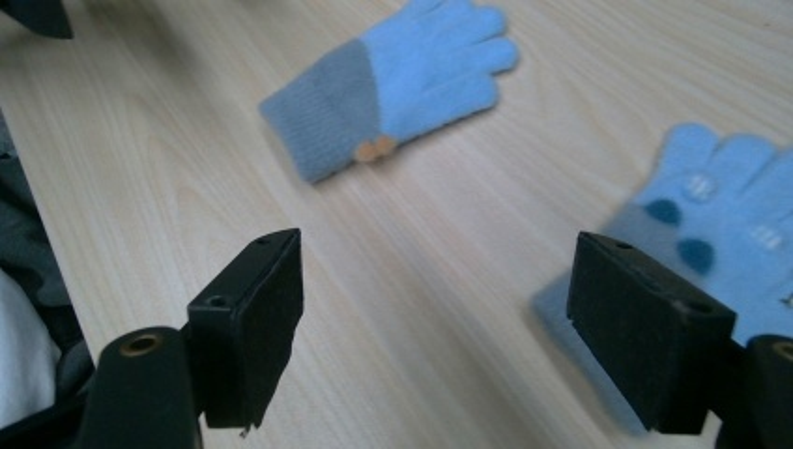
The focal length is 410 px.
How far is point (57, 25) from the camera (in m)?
0.164
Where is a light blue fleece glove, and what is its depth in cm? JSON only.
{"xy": [403, 79], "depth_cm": 20.3}
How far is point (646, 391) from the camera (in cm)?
7.2
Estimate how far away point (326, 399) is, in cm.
16.0
